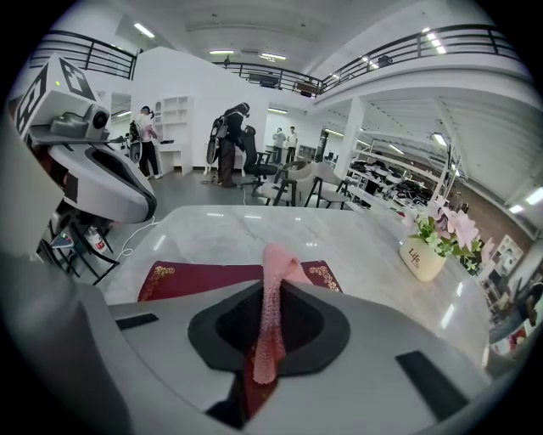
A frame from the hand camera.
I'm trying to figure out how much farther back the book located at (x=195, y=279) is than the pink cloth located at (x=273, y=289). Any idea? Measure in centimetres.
2.9 cm.
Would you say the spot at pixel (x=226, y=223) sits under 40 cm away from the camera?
Yes.
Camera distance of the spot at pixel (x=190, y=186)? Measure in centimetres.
216.2 cm.
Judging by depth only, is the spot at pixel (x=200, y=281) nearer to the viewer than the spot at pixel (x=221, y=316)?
No.
